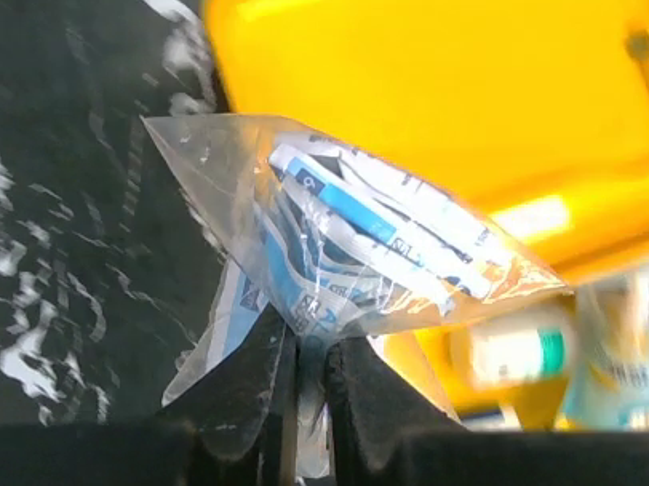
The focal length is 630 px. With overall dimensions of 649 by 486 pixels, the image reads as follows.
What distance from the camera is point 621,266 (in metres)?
0.27

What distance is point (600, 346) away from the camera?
12.94 inches

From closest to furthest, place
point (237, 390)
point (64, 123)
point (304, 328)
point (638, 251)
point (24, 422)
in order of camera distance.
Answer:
1. point (237, 390)
2. point (304, 328)
3. point (638, 251)
4. point (64, 123)
5. point (24, 422)

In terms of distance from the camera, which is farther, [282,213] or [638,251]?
[638,251]

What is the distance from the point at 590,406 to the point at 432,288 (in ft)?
0.89

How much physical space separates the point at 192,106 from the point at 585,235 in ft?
0.70

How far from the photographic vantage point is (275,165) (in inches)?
5.01

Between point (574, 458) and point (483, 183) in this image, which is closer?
point (574, 458)

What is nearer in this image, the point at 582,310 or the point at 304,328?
the point at 304,328

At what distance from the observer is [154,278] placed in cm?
36.1

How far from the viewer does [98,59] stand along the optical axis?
33.1 cm

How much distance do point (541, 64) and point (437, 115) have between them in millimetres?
56

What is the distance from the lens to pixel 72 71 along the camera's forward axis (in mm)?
330

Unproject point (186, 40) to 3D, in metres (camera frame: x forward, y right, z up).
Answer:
(0.336, -0.075, 0.110)

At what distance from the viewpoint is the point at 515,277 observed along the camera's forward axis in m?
0.12

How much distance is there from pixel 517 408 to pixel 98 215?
0.28 meters

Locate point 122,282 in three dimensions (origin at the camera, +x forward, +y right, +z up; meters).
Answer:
(0.358, -0.115, -0.022)

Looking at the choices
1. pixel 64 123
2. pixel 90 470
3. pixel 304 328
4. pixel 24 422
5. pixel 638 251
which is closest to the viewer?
pixel 90 470

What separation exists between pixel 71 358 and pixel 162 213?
10.0cm

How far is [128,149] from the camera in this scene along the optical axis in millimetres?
343

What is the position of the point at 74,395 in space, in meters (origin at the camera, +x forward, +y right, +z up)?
(0.367, -0.146, -0.089)

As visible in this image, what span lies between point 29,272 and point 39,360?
5.2cm

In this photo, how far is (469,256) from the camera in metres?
0.12
